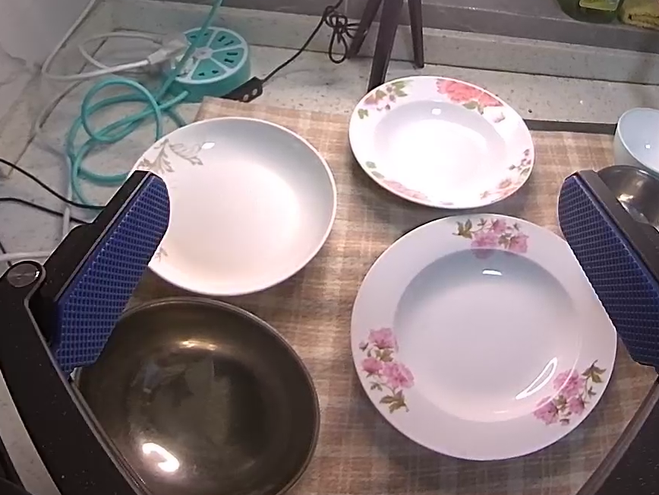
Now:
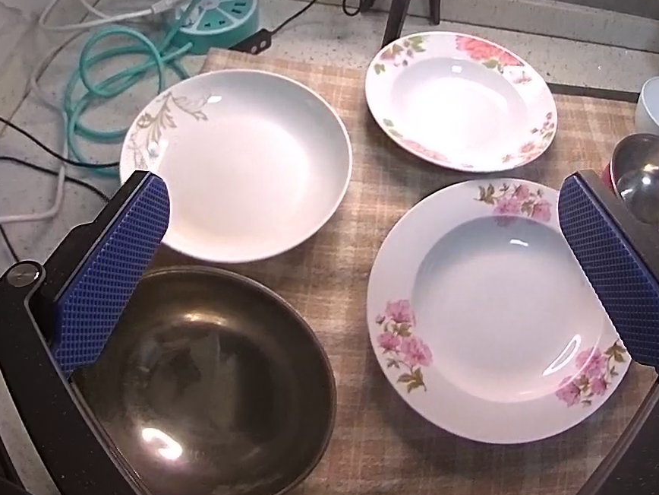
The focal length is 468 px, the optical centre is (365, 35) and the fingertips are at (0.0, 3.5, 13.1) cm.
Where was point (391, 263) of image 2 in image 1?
[374, 294]
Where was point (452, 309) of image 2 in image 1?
[432, 336]
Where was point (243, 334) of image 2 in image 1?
[235, 358]
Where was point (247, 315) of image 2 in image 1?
[239, 341]
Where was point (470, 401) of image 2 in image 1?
[450, 420]
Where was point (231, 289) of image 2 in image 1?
[224, 318]
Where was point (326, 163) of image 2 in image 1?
[313, 203]
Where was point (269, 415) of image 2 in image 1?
[260, 432]
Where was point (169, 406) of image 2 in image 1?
[168, 422]
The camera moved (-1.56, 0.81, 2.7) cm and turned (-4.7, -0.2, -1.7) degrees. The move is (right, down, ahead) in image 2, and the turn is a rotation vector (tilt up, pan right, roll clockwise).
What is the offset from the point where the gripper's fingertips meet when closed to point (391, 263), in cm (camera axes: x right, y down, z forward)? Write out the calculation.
Match in image 1: (374, 294)
Lens distortion: too large to triangulate
Depth ≈ 28.8 cm
Right of the camera ≈ 1.8 cm
Down from the camera ≈ 15.3 cm
Offset = (right, down, depth) − fingertips = (1.8, 15.3, 28.8) − (0.0, 3.5, 13.1) = (1.8, 11.8, 15.7) cm
Between the fingers? no
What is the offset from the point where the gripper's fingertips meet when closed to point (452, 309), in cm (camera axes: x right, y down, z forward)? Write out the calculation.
Match in image 1: (432, 336)
Lens distortion: too large to triangulate
Depth ≈ 28.2 cm
Right of the camera ≈ 6.1 cm
Down from the camera ≈ 19.1 cm
Offset = (right, down, depth) − fingertips = (6.1, 19.1, 28.2) − (0.0, 3.5, 13.1) = (6.1, 15.6, 15.1) cm
Between the fingers? no
